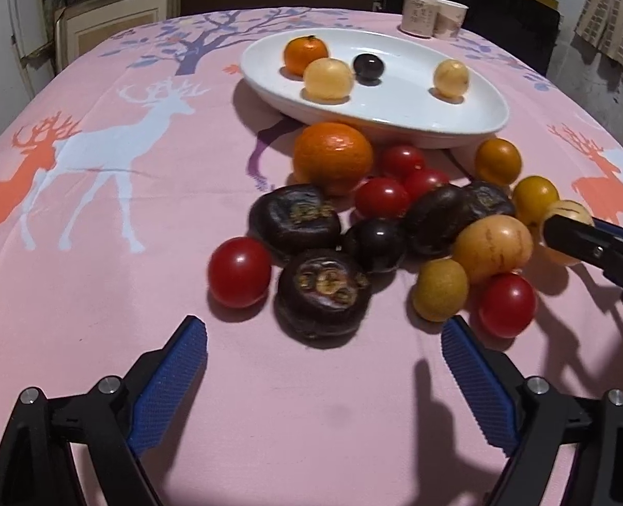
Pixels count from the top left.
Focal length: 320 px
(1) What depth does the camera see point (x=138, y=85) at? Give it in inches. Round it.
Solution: Point (x=138, y=85) sits about 11 inches away.
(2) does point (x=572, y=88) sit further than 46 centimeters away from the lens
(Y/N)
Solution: Y
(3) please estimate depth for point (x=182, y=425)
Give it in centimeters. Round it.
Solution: I'd estimate 11 centimeters.
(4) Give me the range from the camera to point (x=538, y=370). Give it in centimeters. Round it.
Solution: Roughly 12 centimeters.
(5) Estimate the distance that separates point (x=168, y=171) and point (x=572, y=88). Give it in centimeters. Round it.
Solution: Roughly 192 centimeters in a straight line.
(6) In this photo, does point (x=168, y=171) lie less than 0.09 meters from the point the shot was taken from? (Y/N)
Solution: N
